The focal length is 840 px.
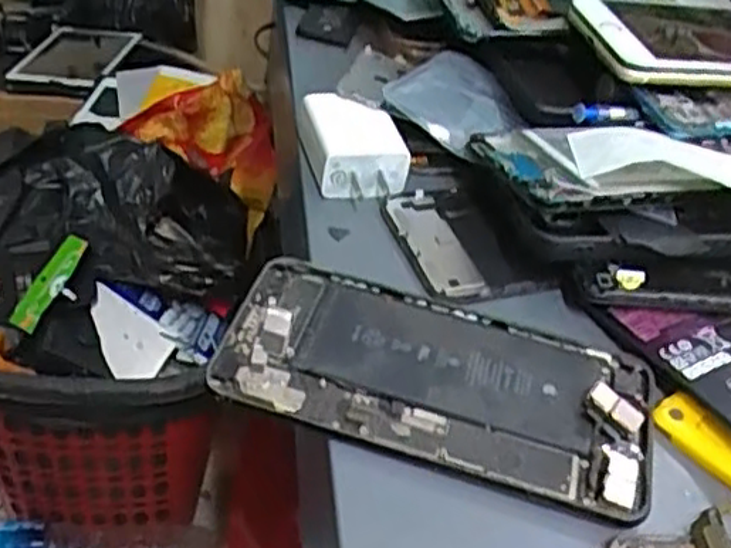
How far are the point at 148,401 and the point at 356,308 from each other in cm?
47.8

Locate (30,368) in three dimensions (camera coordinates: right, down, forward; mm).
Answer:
(-297, 84, 745)

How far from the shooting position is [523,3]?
451mm

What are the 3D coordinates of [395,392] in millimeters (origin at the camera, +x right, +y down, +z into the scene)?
(11, 42, 302)

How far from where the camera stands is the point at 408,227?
372 mm

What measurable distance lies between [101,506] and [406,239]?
0.680 meters

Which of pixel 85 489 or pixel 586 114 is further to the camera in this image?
pixel 85 489

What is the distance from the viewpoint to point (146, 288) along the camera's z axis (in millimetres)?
827

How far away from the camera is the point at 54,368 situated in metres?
0.760

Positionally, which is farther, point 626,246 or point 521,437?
point 626,246

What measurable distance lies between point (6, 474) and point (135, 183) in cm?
33.1

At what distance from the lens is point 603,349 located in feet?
1.084

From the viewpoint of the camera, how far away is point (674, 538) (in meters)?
0.272

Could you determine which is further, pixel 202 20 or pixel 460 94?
pixel 202 20

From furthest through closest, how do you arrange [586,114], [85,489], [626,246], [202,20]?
[202,20] > [85,489] > [586,114] > [626,246]

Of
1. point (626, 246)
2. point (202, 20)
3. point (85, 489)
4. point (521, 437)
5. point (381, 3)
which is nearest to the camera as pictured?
point (521, 437)

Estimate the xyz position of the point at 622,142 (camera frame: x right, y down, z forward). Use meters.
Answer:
(0.114, -0.058, 0.377)

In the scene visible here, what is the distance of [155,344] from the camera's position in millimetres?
823

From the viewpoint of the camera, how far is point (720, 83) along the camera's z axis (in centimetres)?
42.7

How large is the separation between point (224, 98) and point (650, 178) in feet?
2.058

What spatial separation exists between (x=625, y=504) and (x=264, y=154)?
67.6cm

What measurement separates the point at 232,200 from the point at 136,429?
239mm

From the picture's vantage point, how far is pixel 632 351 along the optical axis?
0.330 m
